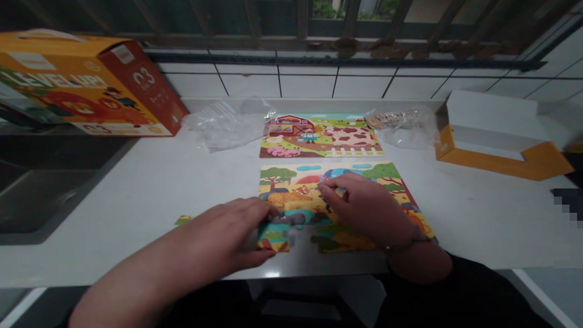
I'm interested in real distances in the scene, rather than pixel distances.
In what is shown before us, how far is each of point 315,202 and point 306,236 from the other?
79mm

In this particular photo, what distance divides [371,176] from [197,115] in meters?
0.435

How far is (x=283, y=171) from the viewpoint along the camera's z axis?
15.13 inches

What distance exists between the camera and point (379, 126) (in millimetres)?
467

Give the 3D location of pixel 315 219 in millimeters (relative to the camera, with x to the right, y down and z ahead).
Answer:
(45, 135, 308)

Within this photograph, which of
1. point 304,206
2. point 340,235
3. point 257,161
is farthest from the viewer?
point 257,161

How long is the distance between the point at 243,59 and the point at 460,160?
58.1 centimetres

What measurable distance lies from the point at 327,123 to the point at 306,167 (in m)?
0.217

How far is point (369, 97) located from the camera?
49.2cm

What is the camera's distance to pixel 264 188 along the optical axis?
14.16 inches

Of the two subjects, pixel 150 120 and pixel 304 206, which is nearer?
pixel 304 206

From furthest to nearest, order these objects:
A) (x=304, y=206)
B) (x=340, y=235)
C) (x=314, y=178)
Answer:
(x=314, y=178) > (x=304, y=206) > (x=340, y=235)

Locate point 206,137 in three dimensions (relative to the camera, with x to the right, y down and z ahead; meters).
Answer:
(-0.217, -0.093, 0.468)

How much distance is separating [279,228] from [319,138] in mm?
310

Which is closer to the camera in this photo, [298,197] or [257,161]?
[298,197]

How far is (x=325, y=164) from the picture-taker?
0.394 m

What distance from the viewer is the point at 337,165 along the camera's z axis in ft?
1.280

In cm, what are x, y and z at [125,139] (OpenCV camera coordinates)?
(-41.5, -8.2, 47.7)

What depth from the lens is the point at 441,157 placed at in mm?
378

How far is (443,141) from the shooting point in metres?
0.385

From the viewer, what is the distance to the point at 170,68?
441mm

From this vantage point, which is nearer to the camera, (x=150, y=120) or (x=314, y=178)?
(x=314, y=178)

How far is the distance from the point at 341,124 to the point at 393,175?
9.52 inches
